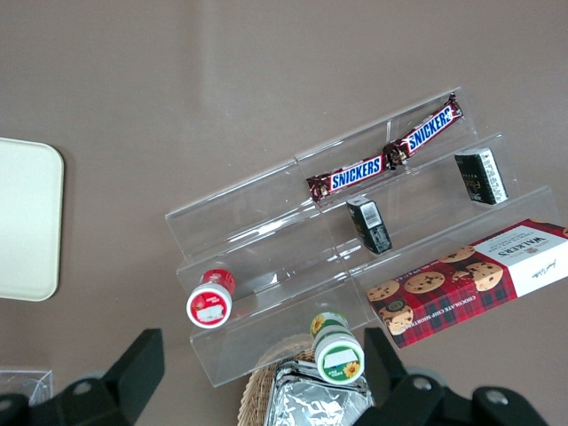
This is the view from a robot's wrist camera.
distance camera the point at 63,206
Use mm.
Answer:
approximately 554 mm
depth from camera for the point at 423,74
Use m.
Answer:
approximately 0.561 m
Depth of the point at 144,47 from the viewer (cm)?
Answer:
approximately 53.2 cm
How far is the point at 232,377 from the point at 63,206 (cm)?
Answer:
approximately 37.1 cm
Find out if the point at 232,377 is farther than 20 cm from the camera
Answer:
yep
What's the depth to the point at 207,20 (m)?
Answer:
approximately 0.531 m
